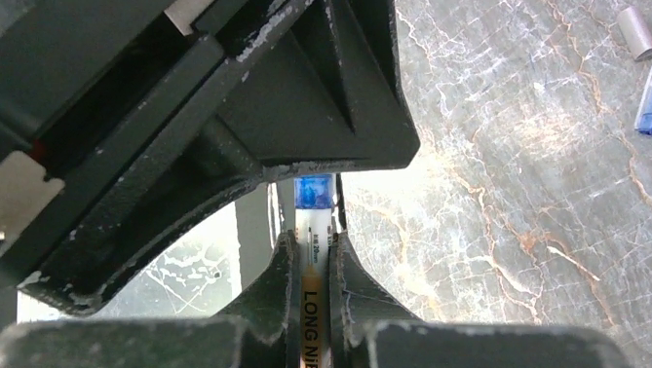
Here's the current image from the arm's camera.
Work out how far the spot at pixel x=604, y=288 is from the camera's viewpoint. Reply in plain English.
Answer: The camera is separated from the spot at pixel x=604, y=288 by 25.4 centimeters.
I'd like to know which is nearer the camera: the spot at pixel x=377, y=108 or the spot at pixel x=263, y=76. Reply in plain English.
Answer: Measured from the camera, the closer of the spot at pixel x=377, y=108 and the spot at pixel x=263, y=76 is the spot at pixel x=263, y=76.
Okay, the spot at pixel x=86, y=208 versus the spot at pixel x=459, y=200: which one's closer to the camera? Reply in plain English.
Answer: In this photo, of the spot at pixel x=86, y=208 and the spot at pixel x=459, y=200, the one closer to the camera is the spot at pixel x=86, y=208.
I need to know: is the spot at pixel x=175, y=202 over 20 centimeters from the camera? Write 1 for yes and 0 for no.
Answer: 0
